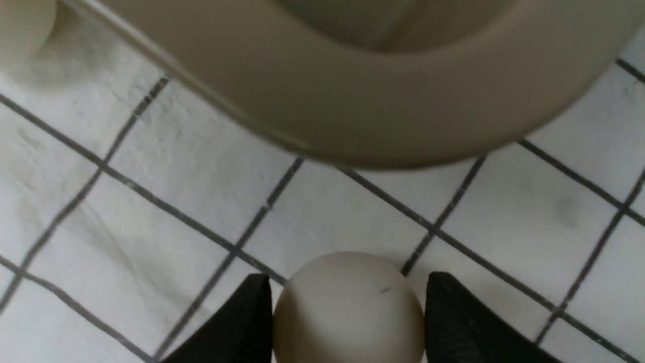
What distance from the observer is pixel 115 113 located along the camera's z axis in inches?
5.44

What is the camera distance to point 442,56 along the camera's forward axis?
0.161ft

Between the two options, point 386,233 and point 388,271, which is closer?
point 388,271

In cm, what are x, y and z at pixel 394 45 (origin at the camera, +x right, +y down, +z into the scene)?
(1.8, -4.2, 13.4)

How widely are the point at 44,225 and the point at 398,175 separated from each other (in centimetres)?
10.6

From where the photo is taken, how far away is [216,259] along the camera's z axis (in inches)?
5.34

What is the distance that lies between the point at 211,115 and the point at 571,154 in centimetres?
11.1

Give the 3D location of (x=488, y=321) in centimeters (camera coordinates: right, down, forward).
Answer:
(3.0, 2.6, 8.9)

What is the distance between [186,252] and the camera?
0.446 ft

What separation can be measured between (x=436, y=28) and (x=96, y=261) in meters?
0.121

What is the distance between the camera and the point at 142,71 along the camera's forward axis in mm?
139

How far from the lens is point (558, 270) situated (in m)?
0.139

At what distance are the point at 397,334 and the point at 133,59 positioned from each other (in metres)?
0.110

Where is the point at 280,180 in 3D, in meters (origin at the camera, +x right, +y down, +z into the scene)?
(-0.015, -0.003, 0.138)

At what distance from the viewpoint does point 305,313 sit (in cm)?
10.1

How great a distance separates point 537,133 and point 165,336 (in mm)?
127

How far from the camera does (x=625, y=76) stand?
144 millimetres

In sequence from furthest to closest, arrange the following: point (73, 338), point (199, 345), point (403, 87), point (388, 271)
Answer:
1. point (73, 338)
2. point (388, 271)
3. point (199, 345)
4. point (403, 87)

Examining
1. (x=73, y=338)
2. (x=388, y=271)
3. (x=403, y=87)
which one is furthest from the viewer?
(x=73, y=338)

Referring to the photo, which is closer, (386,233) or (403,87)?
(403,87)

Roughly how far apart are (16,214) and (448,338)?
127mm

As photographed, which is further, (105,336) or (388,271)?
(105,336)

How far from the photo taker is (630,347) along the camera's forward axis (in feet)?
0.454
